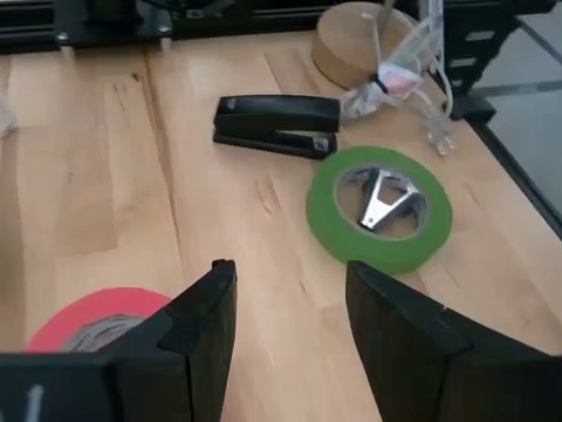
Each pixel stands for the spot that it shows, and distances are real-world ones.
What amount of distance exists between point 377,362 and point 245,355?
0.192m

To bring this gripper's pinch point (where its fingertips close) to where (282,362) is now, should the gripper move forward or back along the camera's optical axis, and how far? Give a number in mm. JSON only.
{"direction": "forward", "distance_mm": 151}

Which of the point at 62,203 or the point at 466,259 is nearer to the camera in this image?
the point at 62,203

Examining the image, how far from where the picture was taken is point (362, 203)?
0.325 m

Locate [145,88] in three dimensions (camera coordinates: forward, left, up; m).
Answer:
(0.395, 0.144, 0.130)

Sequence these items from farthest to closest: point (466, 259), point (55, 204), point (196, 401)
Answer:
point (466, 259) > point (55, 204) > point (196, 401)

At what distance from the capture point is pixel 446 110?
0.429 meters

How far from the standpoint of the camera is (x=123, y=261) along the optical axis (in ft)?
0.933

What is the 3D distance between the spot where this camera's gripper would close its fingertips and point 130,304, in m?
0.171

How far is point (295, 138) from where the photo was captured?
0.362 m

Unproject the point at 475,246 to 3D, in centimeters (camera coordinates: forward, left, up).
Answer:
(34.0, -17.0, -3.1)

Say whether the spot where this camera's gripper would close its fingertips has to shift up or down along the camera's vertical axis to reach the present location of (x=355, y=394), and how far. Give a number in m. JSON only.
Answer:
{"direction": "down", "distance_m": 0.104}

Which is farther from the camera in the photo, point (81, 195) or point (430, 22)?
point (430, 22)

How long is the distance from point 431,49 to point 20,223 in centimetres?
45.4

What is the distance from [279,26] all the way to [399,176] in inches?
10.74

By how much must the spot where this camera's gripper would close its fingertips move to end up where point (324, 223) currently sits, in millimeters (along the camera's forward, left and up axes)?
(199, -31, 10)

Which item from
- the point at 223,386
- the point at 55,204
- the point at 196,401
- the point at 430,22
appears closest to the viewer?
the point at 196,401

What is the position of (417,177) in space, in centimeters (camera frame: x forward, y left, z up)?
(33.6, -11.8, 2.9)

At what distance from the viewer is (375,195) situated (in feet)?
1.062

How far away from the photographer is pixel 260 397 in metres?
0.246

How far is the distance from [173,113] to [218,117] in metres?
0.065

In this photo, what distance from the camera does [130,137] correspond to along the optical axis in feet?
1.164

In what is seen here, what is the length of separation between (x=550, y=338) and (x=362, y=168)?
0.196 meters

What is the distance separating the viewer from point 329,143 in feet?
1.198

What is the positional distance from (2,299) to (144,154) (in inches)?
6.42

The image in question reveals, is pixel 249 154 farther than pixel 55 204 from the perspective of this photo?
Yes

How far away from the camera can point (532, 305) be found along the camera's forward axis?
315 mm
